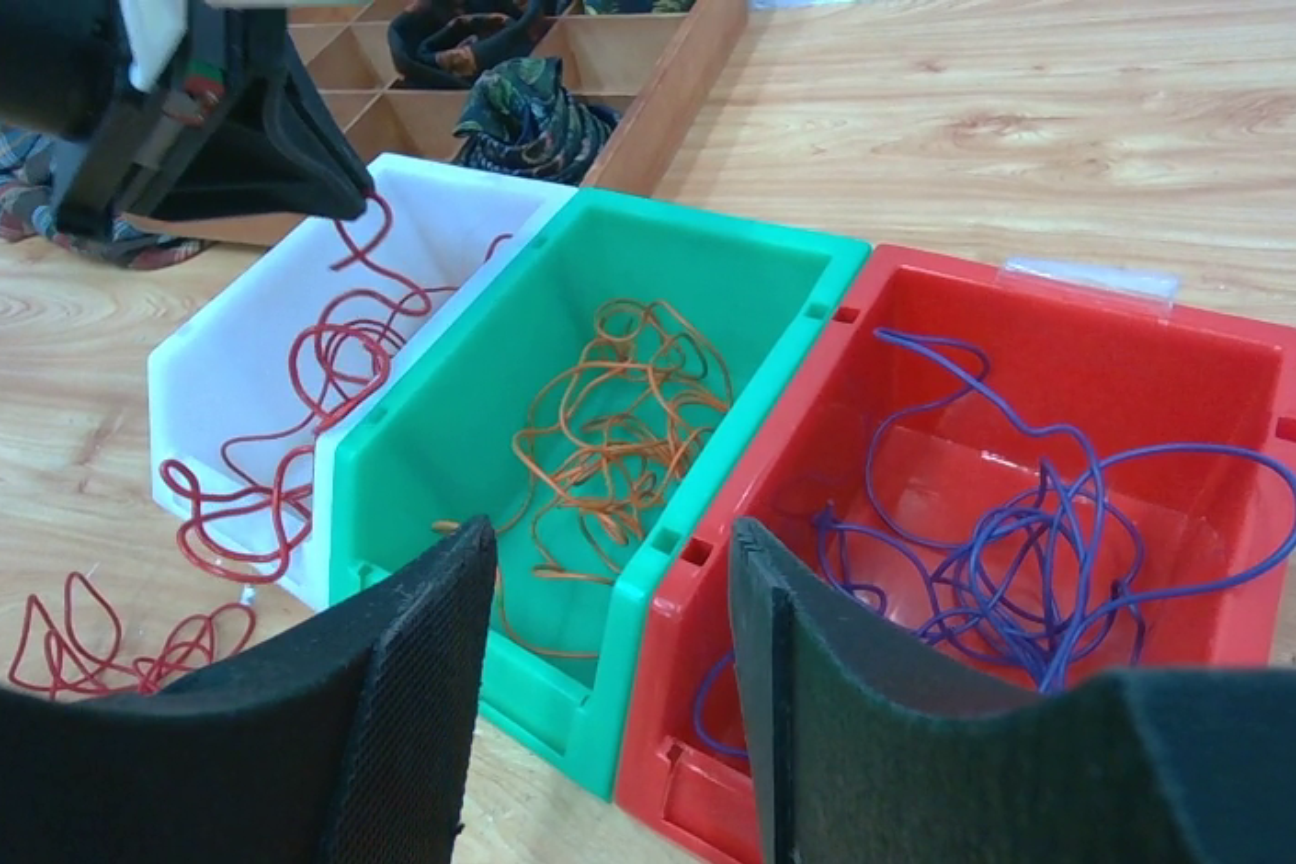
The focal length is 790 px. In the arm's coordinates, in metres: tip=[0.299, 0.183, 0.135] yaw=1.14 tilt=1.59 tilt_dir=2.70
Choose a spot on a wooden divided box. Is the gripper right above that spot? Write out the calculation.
Wooden divided box: at (616, 41)
Going straight down, the gripper lands at: (678, 673)
Offset right in the picture ≈ -0.030 m
Offset up in the picture ≈ 0.414 m
Picture right, in the arm's axes = (cos(yaw), sin(yaw)) = (cos(1.14), sin(1.14)) = (0.418, 0.909)
Picture up, in the arm's axes = (-sin(yaw), cos(yaw)) = (-0.909, 0.418)
Move = offset right · picture right + offset up · picture up = -0.030 · (0.418, 0.909) + 0.414 · (-0.909, 0.418) = (-0.389, 0.146) m
New position = tip + move = (0.299, 0.183) + (-0.389, 0.146) = (-0.090, 0.329) m
Length of the move = √((-0.389)² + 0.146²) = 0.415 m
Lined up (within 0.02 m)? 0.415 ≥ 0.02, so no
